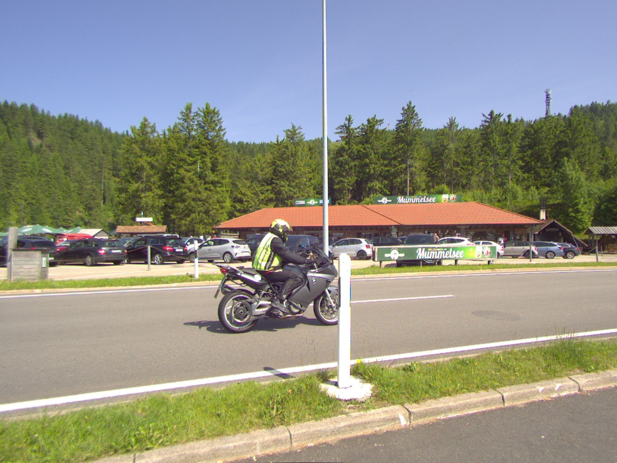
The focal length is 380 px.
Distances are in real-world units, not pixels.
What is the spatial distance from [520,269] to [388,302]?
30.3ft

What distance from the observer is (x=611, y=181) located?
47.9m

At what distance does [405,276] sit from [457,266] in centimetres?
329

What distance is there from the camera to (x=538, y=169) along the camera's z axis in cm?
7755

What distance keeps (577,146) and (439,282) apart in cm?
8598

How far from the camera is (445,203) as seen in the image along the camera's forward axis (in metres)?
48.4

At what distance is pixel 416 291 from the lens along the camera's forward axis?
9045 millimetres

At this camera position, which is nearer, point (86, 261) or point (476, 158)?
point (86, 261)

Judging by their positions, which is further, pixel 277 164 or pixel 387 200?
pixel 277 164

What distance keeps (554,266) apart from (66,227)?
5057 cm

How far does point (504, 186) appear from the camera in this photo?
56.4 m

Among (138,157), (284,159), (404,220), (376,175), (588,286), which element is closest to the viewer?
(588,286)

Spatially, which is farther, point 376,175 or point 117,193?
point 376,175

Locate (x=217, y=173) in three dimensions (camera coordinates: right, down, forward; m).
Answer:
(-13.38, -8.16, 55.65)

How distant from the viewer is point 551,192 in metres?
55.0

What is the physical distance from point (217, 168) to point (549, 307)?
52.6 meters

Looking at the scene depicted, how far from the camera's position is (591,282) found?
1116 centimetres

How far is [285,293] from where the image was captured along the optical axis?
572 cm

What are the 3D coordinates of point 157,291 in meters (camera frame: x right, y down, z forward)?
(-3.53, 1.35, 8.86)

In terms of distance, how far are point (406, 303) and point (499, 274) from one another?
6.91 meters

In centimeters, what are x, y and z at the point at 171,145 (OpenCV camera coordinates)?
(-1957, -1177, 5417)

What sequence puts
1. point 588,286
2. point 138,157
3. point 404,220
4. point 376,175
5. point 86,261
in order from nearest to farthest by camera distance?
point 588,286 < point 86,261 < point 404,220 < point 138,157 < point 376,175

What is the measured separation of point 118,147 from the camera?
2203 inches
